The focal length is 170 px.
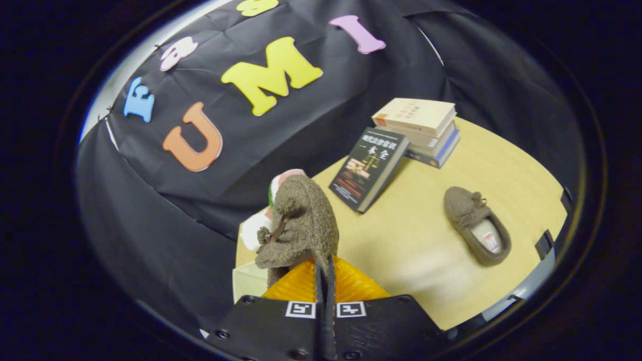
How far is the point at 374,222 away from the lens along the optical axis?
440 mm

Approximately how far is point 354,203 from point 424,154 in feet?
0.884

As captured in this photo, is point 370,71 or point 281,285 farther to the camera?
point 370,71

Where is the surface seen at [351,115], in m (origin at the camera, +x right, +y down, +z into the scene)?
(0.134, -0.337, 0.708)

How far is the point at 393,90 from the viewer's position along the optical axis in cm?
66.5

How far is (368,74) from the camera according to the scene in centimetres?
60.6

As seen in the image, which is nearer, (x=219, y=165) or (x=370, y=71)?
(x=370, y=71)

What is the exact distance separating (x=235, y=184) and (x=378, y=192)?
672mm

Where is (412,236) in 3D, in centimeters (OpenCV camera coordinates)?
(21.5, 15.3, 34.3)

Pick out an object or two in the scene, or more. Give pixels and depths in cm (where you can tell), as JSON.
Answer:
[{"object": "dark book", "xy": [368, 168], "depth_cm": 48.4}, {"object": "wooden table", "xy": [411, 241], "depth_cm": 33.6}, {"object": "brown fuzzy shoe", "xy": [299, 225]}, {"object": "storage box", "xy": [248, 281], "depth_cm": 36.8}]

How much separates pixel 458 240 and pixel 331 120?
0.687 meters

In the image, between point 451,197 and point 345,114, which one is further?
point 345,114

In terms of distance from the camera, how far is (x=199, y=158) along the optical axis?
2.208 feet

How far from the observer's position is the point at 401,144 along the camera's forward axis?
0.425 m

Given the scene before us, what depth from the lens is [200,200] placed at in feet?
2.534

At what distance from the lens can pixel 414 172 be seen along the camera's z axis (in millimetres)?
476

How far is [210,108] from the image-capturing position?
0.570 metres

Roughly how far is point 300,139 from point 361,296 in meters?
0.721
